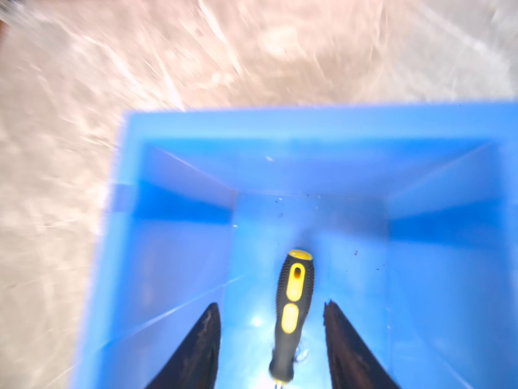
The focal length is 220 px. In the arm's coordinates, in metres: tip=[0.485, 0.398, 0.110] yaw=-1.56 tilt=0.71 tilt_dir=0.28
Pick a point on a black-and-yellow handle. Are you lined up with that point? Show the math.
Black-and-yellow handle: at (295, 283)
Spot straight below the gripper: (290, 286)
Gap right in the picture ≈ 0.004 m
Gap up in the picture ≈ 0.001 m
Picture right, in the arm's axes = (cos(yaw), sin(yaw)) = (cos(-1.56), sin(-1.56)) = (0.011, -1.000)
Picture up, in the arm's axes = (-sin(yaw), cos(yaw)) = (1.000, 0.011)
Move = gap right × picture right + gap up × picture up = 0.004 × (0.011, -1.000) + 0.001 × (1.000, 0.011) = (0.001, -0.004) m
New position = tip + move = (0.485, 0.398) + (0.001, -0.004) = (0.486, 0.394) m
Length of the move = √(0.001² + (-0.004)²) = 0.004 m
Lined up (within 0.02 m)? 0.004 < 0.02, so yes
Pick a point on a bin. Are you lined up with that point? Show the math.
Bin: at (261, 199)
Spot straight below the gripper: (290, 286)
Gap right in the picture ≈ -0.026 m
Gap up in the picture ≈ 0.061 m
Picture right, in the arm's axes = (cos(yaw), sin(yaw)) = (cos(-1.56), sin(-1.56)) = (0.011, -1.000)
Picture up, in the arm's axes = (-sin(yaw), cos(yaw)) = (1.000, 0.011)
Move = gap right × picture right + gap up × picture up = -0.026 × (0.011, -1.000) + 0.061 × (1.000, 0.011) = (0.061, 0.027) m
New position = tip + move = (0.485, 0.398) + (0.061, 0.027) = (0.546, 0.425) m
Length of the move = √(0.061² + 0.027²) = 0.067 m
Lined up (within 0.02 m)? 0.067 ≥ 0.02, so no
